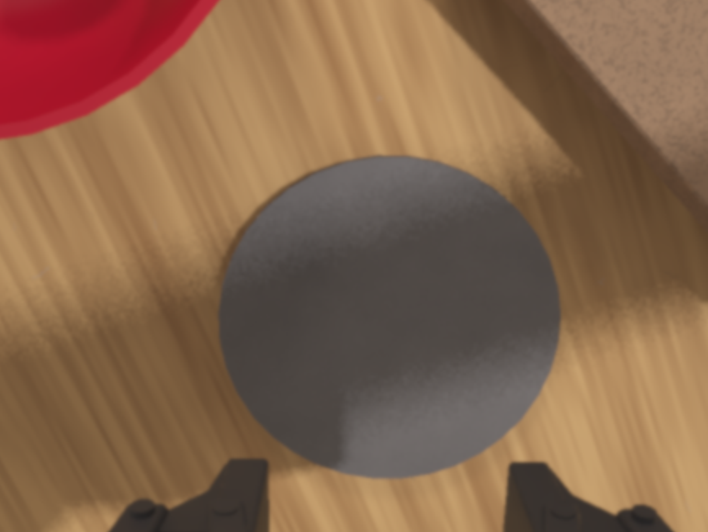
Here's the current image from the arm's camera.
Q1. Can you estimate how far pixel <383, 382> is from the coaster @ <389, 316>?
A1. Roughly 0.8 inches.

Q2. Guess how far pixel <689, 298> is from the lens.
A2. Roughly 9.0 inches.

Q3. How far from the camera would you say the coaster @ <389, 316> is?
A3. Roughly 8.9 inches.

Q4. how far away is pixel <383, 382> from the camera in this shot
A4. Roughly 9.2 inches.

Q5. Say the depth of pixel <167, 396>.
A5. Roughly 9.4 inches.

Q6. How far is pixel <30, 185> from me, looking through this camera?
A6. Roughly 8.7 inches.

